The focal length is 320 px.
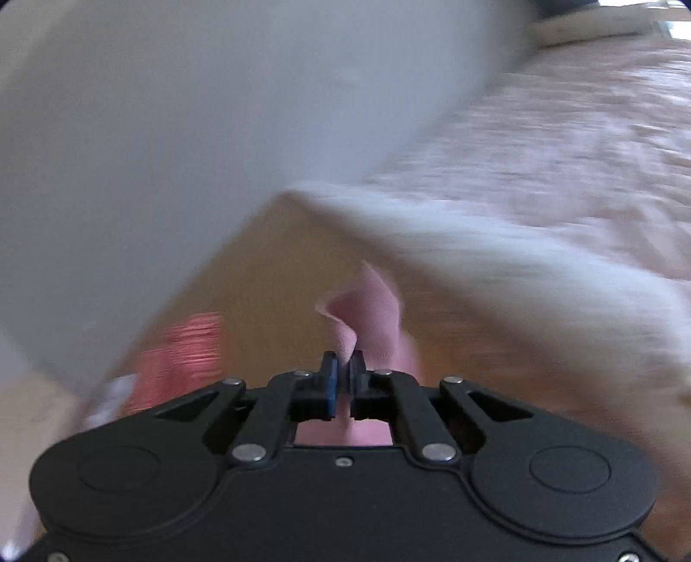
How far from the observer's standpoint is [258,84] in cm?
141.4

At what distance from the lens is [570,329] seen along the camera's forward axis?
0.532 feet

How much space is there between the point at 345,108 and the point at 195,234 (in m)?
1.064

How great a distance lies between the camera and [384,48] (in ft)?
4.937

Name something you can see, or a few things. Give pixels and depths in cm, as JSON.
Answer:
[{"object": "white fluffy blanket", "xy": [496, 259], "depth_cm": 25.1}]

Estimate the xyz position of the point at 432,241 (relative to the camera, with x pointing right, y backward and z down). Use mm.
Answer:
(89, -315, -45)

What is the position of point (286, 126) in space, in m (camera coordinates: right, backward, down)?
(-0.300, -1.536, -0.836)

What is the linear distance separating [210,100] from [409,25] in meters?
1.275

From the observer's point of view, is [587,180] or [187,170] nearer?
[587,180]

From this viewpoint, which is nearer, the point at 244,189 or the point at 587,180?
the point at 587,180

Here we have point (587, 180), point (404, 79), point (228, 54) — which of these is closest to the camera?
point (587, 180)

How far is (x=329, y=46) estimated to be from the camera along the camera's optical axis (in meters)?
1.430

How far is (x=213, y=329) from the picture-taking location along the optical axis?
24.16 inches

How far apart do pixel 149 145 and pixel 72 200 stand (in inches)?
22.90

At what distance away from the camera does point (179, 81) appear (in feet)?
4.225

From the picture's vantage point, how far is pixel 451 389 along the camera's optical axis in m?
0.085

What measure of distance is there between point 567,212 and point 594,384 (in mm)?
680

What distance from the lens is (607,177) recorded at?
58.6 cm
